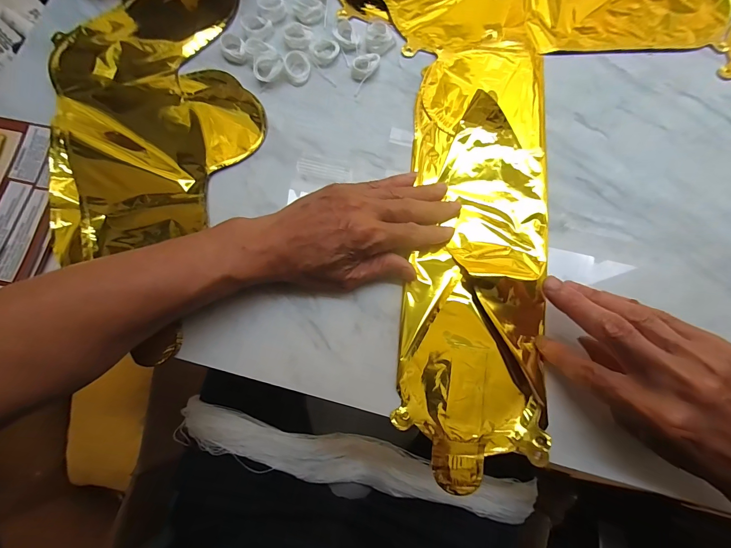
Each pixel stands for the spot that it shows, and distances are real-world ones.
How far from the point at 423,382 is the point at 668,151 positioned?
0.330m

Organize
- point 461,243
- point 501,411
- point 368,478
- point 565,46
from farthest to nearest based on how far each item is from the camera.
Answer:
point 368,478 → point 565,46 → point 461,243 → point 501,411

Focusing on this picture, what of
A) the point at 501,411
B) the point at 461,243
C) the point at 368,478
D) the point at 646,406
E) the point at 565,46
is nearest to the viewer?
the point at 646,406

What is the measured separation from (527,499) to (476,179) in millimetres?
408

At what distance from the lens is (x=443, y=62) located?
355mm

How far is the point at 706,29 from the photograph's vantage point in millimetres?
358

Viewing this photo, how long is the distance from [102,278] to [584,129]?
437 millimetres

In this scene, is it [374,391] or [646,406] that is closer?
[646,406]

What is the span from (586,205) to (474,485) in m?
0.268

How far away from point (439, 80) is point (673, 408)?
33.6 centimetres

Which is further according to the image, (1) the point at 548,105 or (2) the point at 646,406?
(1) the point at 548,105

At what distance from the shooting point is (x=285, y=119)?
1.139 feet

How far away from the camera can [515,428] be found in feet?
0.878

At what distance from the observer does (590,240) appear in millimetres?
310

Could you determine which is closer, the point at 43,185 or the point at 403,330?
the point at 403,330

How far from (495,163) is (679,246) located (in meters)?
0.181

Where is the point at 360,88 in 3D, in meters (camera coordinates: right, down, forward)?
(-0.006, -0.197, 0.353)

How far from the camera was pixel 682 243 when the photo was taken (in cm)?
30.5

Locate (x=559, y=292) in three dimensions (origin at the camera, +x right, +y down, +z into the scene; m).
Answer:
(0.146, 0.014, 0.251)

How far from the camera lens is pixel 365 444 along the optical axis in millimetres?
505

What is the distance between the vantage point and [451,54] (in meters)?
0.358

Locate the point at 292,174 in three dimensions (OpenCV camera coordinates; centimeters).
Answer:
(-7.3, -10.0, 33.4)

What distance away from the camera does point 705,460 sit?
0.205 m
